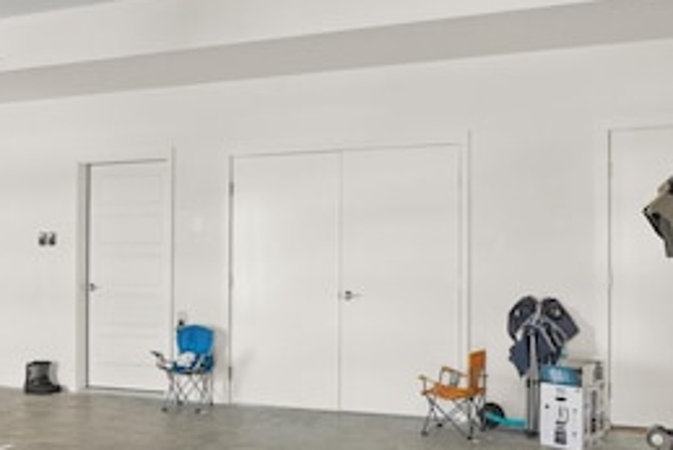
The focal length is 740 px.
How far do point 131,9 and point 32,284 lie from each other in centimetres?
298

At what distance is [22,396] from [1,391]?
38cm

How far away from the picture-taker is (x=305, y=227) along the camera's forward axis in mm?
6025

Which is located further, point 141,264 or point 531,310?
point 141,264

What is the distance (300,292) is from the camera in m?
6.01

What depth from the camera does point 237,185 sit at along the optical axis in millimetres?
6199

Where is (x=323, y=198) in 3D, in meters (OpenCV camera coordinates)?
(-0.13, -0.21, 5.97)

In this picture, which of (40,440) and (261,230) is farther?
(261,230)

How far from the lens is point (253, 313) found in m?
6.12

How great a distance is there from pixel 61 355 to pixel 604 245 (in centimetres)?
478

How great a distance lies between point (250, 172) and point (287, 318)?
126cm

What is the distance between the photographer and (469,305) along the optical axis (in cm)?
561

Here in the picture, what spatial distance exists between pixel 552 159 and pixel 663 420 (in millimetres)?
1954

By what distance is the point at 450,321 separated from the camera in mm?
5660

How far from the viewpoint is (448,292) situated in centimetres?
568

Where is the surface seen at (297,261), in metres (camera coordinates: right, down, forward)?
(-0.35, 0.30, 6.03)

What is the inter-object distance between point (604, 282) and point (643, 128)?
1095mm

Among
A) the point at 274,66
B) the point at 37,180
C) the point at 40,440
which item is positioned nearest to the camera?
the point at 40,440

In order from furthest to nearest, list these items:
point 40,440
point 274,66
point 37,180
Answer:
point 37,180 > point 274,66 > point 40,440

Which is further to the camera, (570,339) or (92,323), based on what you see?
(92,323)

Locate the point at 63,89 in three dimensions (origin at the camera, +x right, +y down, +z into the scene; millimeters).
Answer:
(-2471, -1213, 6410)

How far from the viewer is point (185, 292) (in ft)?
20.8

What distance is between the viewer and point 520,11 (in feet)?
15.0
